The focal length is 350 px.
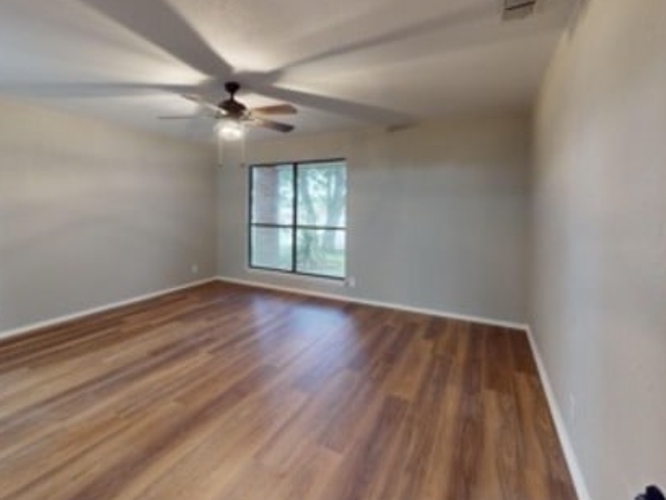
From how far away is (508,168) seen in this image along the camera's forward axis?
13.5ft

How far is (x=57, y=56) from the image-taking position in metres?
1.94

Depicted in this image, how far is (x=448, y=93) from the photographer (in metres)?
3.23

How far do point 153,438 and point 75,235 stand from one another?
2882mm

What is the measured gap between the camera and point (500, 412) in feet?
8.48

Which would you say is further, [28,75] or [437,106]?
[437,106]

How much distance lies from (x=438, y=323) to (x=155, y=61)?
3864mm

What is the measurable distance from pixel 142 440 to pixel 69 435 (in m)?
0.44

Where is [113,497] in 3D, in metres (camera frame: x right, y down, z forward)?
(-1.01, 1.11, 1.56)

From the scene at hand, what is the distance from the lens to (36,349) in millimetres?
2918

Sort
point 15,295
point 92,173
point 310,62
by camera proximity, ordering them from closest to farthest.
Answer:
point 310,62
point 15,295
point 92,173

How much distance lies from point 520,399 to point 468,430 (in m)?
0.63

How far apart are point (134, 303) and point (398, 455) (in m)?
3.81

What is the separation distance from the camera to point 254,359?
310cm

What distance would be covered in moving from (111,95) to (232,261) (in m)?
3.47

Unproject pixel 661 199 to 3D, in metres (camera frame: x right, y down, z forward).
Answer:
(0.77, -0.14, 0.97)

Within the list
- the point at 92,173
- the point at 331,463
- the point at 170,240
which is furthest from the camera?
the point at 170,240

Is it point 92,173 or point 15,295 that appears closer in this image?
point 15,295

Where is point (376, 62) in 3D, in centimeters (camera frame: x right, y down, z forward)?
(29, -135, 241)

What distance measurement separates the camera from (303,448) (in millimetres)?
2043

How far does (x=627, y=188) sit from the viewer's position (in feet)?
3.94

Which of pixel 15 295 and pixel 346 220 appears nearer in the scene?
pixel 15 295

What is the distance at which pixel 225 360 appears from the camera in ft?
9.94
